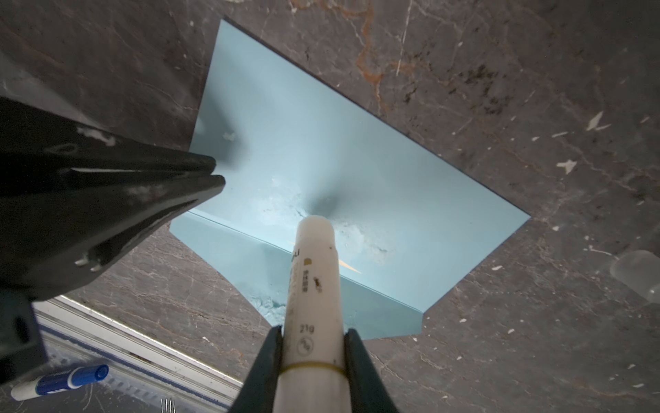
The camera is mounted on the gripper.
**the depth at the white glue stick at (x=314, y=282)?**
9.9 cm

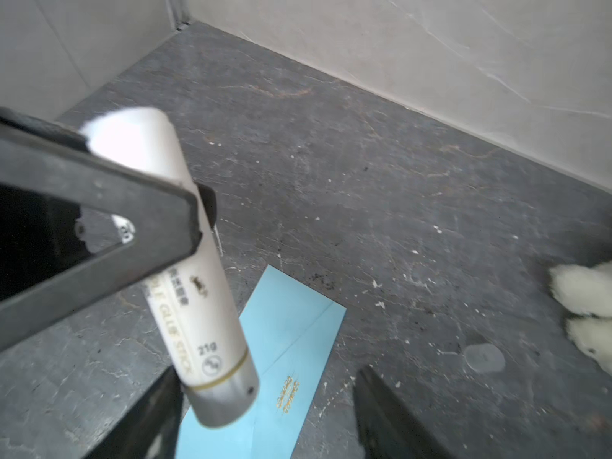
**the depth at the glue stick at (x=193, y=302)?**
7.1 cm

